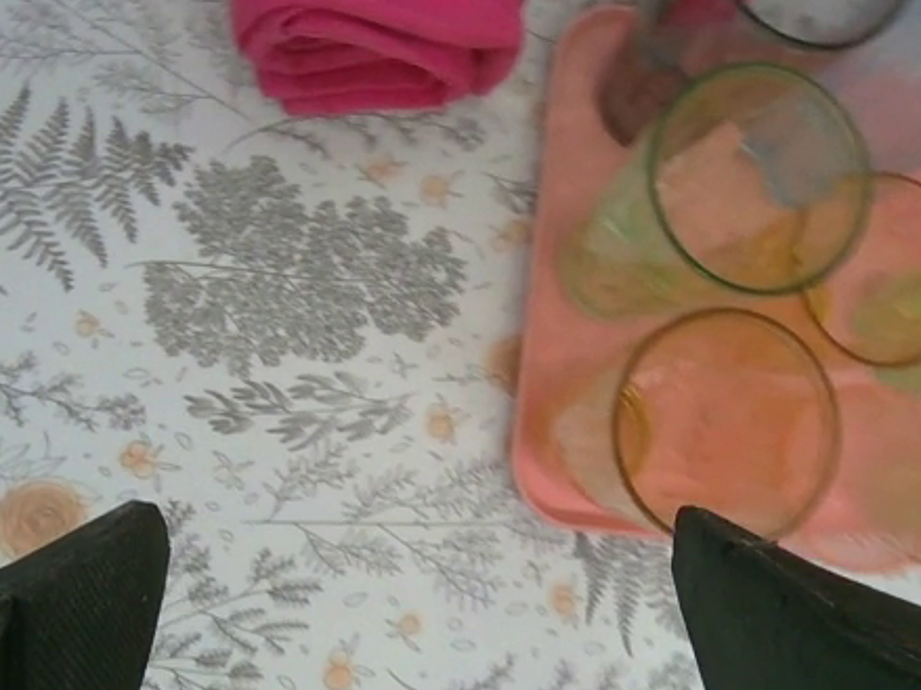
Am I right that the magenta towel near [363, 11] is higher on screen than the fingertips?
yes
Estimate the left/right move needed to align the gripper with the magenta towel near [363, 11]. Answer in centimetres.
2.3 to the left
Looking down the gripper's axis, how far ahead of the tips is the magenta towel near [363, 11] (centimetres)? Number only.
25.8
